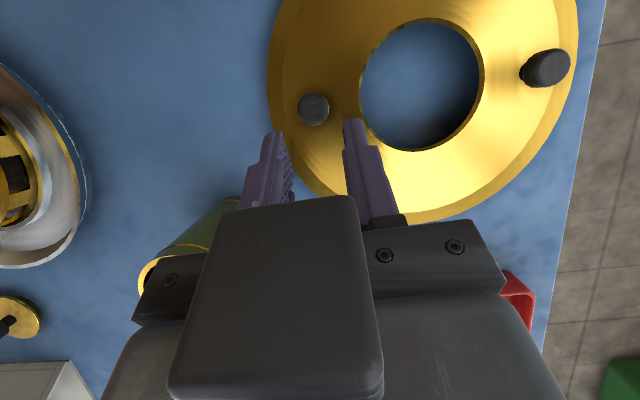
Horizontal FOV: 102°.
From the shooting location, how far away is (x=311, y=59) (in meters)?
0.187

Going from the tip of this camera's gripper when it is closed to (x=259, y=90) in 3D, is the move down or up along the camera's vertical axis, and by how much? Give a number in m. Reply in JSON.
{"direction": "up", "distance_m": 0.056}

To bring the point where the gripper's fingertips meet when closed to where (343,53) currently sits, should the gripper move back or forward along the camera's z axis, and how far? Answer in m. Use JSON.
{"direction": "forward", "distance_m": 0.025}

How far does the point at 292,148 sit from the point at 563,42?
20.5 cm

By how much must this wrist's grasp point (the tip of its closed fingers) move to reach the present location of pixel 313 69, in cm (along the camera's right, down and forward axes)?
(-0.2, -6.2, 3.4)

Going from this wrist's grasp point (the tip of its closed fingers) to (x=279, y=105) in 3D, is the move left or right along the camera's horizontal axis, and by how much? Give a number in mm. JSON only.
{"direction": "left", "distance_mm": 29}

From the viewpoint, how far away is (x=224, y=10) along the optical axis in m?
0.191

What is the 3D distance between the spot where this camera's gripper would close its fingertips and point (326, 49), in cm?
7.8

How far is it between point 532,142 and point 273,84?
0.207 meters

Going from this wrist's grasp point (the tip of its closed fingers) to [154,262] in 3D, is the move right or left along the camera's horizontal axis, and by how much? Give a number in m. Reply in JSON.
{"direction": "left", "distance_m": 0.094}

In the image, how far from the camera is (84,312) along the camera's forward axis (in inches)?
12.07

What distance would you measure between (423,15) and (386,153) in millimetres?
90

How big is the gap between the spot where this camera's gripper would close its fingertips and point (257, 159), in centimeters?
9.2

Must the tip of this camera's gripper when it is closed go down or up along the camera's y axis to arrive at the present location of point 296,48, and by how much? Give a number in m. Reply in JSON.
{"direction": "up", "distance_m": 0.077}

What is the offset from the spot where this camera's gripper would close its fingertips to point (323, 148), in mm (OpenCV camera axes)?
(5, -9, 55)

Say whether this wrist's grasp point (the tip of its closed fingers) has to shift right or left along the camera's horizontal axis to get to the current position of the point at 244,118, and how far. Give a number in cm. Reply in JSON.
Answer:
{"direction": "left", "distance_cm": 6.1}

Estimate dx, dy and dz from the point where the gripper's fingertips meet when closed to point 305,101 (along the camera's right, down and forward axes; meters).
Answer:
(-0.007, -0.033, 0.019)

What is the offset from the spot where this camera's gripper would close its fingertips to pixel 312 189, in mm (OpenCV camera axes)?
(-4, 23, 73)

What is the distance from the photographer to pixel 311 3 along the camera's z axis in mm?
178

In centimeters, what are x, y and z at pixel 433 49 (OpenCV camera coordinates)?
(8.4, -11.2, 19.4)
